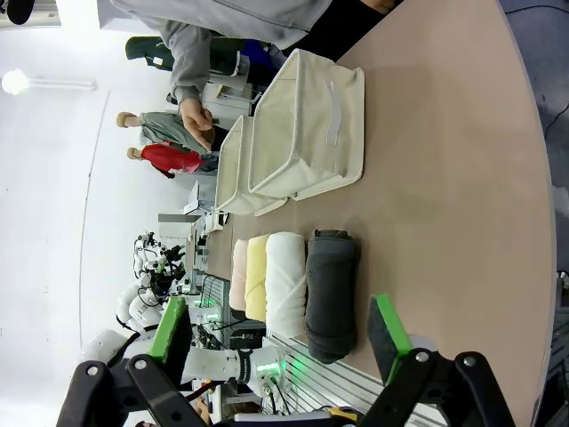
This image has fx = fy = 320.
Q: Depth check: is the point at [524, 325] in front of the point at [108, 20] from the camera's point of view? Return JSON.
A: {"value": true}
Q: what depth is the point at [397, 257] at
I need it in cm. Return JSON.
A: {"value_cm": 43.0}
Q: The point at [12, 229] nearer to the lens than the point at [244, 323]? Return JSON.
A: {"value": false}
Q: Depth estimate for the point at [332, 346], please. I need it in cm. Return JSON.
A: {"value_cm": 46.3}
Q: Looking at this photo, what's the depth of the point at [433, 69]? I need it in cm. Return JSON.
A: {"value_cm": 38.5}
